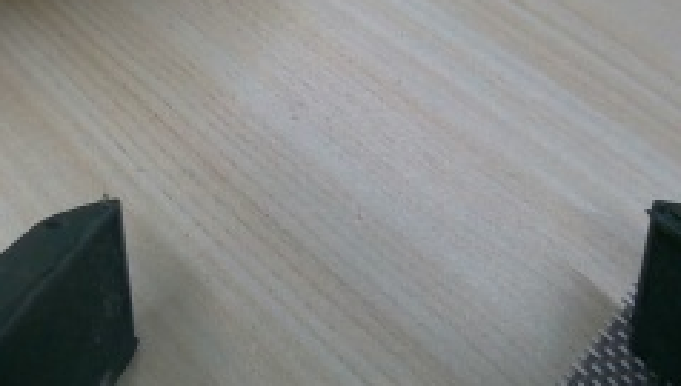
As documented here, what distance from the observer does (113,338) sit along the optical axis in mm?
83

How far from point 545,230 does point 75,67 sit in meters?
0.098

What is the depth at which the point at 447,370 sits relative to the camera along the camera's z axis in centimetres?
9.9

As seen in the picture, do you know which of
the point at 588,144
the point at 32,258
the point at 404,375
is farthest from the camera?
the point at 588,144

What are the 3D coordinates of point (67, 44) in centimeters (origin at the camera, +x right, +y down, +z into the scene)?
(-5.8, -3.1, 13.0)

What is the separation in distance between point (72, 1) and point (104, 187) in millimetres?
49

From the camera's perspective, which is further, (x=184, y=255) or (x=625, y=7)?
(x=625, y=7)

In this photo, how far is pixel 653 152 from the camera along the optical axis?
0.120 meters

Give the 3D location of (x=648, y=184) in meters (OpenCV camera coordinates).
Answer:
(0.057, -0.002, 0.116)

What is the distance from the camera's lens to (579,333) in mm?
103

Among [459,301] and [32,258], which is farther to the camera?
[459,301]

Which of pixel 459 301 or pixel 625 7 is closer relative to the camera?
pixel 459 301

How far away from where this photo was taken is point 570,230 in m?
0.111

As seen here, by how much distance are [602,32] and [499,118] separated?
0.111 feet

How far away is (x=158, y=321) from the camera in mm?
102

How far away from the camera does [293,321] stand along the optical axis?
10.3cm

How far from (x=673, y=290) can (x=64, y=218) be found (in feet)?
0.257

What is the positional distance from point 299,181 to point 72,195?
0.136 feet

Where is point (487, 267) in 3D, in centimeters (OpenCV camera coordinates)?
(2.5, 1.3, 10.8)

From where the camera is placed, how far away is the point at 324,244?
109mm

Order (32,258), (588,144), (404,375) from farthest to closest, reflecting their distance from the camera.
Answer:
(588,144)
(404,375)
(32,258)

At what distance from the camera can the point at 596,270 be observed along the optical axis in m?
0.108

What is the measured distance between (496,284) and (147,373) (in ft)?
0.194
